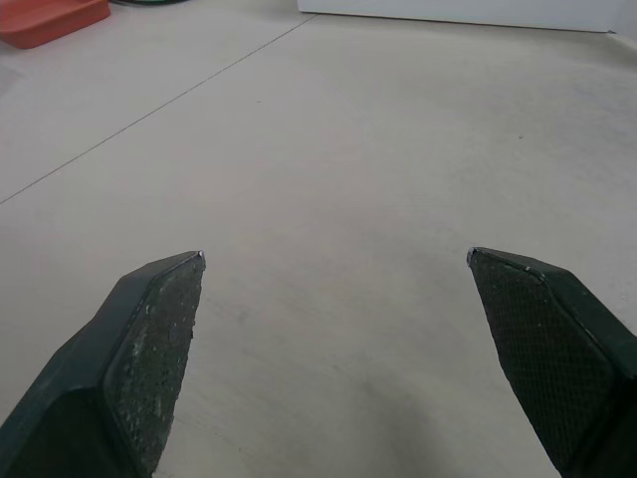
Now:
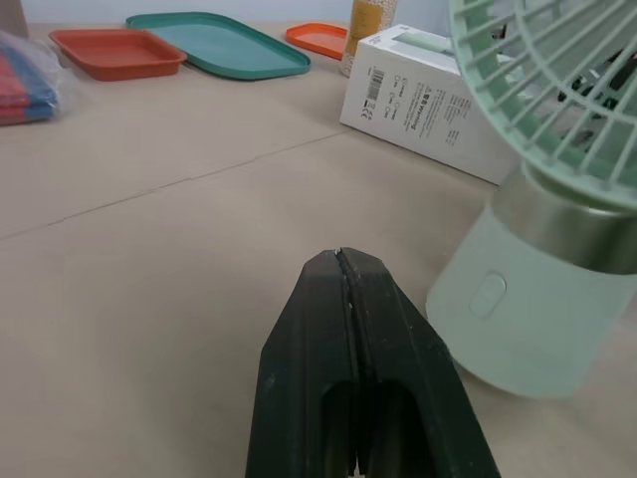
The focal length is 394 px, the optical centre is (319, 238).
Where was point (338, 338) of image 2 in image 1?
on the gripper
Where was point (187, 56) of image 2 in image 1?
out of view
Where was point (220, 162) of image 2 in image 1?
[163, 96]
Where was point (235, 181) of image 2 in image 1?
[181, 112]
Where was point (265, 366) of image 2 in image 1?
on the gripper
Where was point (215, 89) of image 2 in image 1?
[154, 19]
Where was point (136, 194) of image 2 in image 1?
[71, 157]
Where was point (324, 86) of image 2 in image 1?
out of view
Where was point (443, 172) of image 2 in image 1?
[434, 31]
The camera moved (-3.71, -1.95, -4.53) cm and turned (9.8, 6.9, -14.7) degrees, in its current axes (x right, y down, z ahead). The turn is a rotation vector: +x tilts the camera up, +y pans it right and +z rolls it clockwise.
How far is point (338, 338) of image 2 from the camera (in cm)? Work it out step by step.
In image 1: it moves with the camera, so can't triangulate
Depth by eye ≈ 6.3 cm
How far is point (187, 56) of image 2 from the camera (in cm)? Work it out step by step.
In image 1: out of view, so can't triangulate
Depth by eye ≈ 46.3 cm
